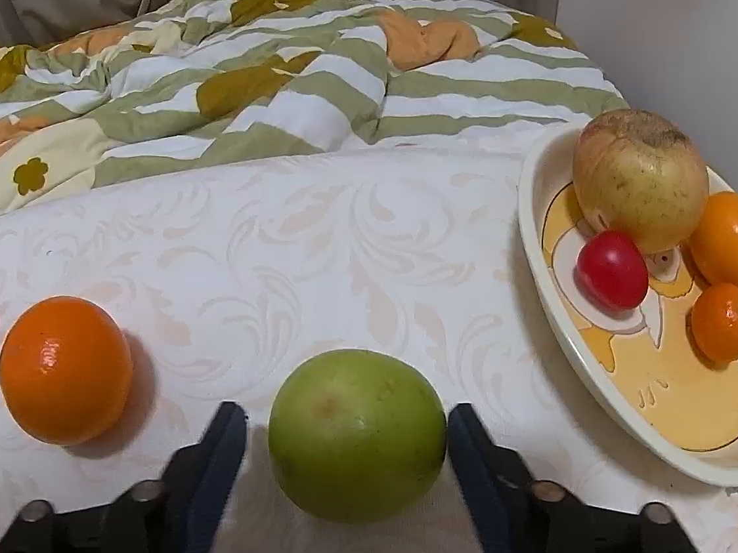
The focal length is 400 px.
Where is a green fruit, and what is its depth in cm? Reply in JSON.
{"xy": [355, 420], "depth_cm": 9.5}
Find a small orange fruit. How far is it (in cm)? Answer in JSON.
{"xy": [64, 355], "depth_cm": 11.0}
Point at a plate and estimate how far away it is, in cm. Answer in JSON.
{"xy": [643, 364], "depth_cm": 13.8}
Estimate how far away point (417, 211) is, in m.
0.186
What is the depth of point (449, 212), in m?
0.186
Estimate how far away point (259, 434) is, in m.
0.137
